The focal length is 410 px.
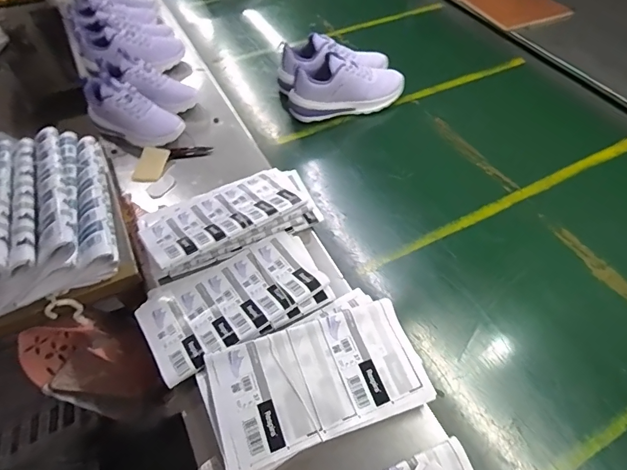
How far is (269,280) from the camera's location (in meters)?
0.591

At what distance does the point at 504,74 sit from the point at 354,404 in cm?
89.0

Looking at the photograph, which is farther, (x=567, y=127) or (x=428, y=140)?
(x=567, y=127)

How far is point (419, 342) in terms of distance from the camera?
56.9 cm

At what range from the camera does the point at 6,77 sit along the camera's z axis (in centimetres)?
205.5

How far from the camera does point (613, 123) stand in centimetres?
89.3

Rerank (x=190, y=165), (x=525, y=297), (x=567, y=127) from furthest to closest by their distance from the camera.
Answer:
(x=567, y=127) → (x=190, y=165) → (x=525, y=297)

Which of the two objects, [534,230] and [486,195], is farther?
[486,195]

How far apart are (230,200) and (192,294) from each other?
0.170 meters

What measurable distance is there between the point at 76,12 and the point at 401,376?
3.751 ft

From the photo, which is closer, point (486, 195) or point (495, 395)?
point (495, 395)

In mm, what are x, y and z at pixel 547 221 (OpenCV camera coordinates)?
(408, -24, 699)

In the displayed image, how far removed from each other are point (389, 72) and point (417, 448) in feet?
2.435

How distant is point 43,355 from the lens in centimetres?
68.1

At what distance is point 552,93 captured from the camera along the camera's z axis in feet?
3.142

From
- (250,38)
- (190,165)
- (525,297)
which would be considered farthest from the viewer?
(250,38)

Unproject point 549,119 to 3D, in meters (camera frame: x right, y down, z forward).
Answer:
(0.556, -0.273, 0.944)

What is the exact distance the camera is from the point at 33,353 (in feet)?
2.193

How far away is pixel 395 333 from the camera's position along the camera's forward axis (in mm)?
521

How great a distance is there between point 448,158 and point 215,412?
2.041 feet

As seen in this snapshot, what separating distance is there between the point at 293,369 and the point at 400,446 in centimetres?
15.0

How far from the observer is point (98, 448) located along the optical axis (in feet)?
2.825

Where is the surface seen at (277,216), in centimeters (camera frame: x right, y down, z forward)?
(-5.4, -2.8, 62.5)
